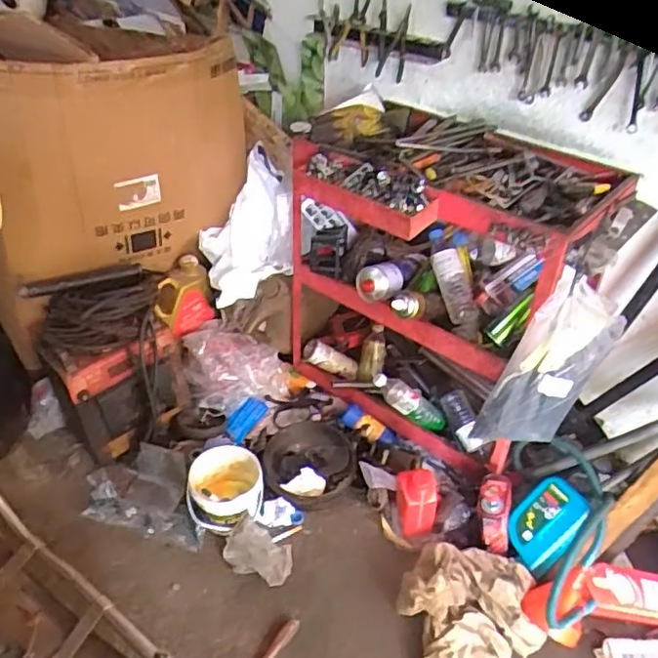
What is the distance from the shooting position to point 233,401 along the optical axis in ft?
5.621

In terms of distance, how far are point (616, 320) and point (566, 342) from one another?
11.4cm

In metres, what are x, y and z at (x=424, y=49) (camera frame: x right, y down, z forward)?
(0.217, -0.638, 1.432)

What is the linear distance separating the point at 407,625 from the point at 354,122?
1087mm

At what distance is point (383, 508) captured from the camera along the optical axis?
1.519 m

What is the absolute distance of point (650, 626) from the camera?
1.299 meters

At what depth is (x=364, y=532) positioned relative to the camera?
58.51 inches

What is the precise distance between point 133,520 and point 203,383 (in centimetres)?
38.8

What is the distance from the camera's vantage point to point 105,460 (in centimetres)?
160.3

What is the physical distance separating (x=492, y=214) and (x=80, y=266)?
41.02 inches

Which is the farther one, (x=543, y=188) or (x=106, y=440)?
(x=106, y=440)

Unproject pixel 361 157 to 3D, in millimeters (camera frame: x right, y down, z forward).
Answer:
(66, -345, 1266)

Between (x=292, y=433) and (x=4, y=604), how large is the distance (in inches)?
30.96

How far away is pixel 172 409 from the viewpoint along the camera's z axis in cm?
164.7

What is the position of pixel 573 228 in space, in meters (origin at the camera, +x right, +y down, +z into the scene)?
(0.433, -0.177, 1.111)

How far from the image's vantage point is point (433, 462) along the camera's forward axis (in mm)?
1583

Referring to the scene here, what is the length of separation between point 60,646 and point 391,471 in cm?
79.1

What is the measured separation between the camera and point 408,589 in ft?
4.288

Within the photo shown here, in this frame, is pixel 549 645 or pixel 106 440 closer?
pixel 549 645

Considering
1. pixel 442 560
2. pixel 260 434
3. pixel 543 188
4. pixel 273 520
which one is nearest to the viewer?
pixel 543 188

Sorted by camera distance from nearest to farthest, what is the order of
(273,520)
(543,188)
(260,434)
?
(543,188) → (273,520) → (260,434)

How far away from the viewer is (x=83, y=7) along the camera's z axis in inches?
68.90

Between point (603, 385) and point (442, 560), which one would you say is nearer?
point (442, 560)
